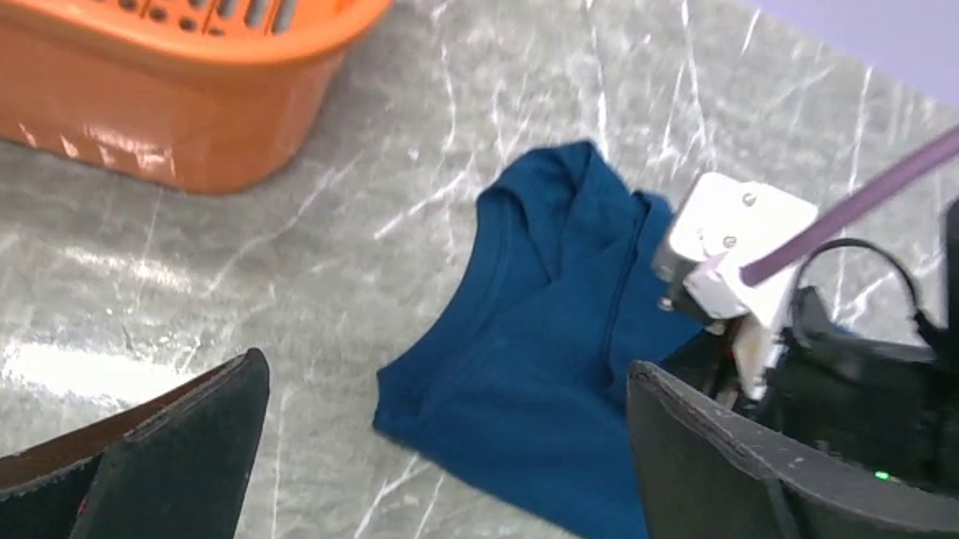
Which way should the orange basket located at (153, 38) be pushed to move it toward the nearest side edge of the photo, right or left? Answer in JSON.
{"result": "left"}
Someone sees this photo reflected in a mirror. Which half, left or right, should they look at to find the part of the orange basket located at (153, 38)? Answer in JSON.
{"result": "right"}
